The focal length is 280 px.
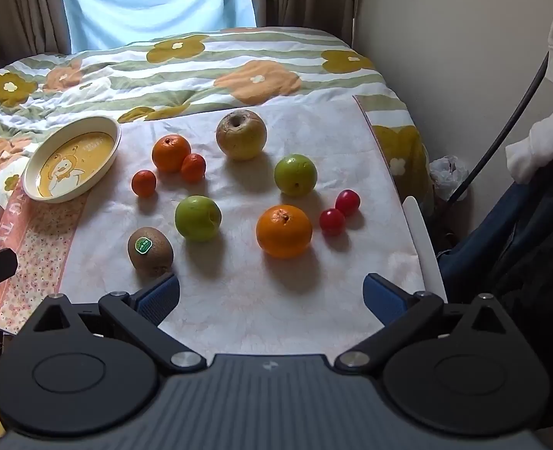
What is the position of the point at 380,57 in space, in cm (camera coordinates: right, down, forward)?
(49.2, -77.0, 110.7)

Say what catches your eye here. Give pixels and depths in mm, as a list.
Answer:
- plate (71, 160): 399 mm
- large orange (171, 152): 369 mm
- pale cloth (265, 302): 298 mm
- blemished apple (241, 135): 366 mm
- kiwi (150, 251): 286 mm

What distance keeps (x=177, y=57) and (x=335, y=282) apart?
108.3 cm

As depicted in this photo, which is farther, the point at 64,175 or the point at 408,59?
the point at 408,59

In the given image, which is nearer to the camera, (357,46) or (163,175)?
(163,175)

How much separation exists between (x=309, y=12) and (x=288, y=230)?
147.6 centimetres

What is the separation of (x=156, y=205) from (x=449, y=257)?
0.540m

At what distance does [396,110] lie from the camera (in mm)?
753

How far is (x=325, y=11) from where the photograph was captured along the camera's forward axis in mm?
1223

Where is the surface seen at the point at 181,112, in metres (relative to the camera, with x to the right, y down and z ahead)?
(-0.273, -0.321, 0.749)

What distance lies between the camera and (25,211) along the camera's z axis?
1.125ft

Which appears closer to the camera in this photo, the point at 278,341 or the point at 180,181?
the point at 278,341

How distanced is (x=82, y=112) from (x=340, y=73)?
0.943 metres

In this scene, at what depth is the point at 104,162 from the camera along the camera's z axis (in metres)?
0.357

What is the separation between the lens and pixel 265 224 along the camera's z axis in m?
0.306

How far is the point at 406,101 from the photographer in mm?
1019

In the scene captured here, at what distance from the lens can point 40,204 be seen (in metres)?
0.353

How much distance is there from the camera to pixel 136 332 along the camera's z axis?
2.69 inches
